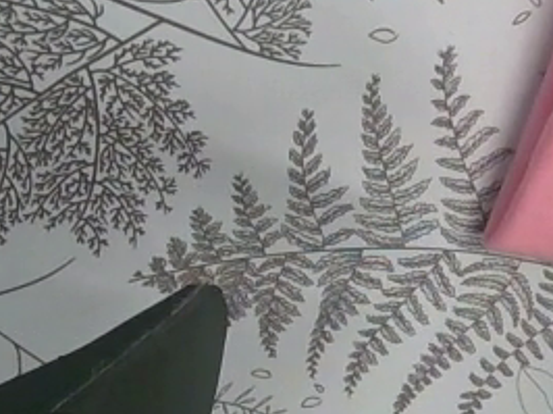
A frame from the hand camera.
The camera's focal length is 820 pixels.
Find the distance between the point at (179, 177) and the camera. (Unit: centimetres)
18.5cm.
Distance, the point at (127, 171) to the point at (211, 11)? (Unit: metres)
0.038m.
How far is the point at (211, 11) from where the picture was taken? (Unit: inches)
6.9in.
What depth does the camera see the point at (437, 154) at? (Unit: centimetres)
19.9cm.
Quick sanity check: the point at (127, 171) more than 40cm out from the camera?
No.
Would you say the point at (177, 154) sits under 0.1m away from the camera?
No.
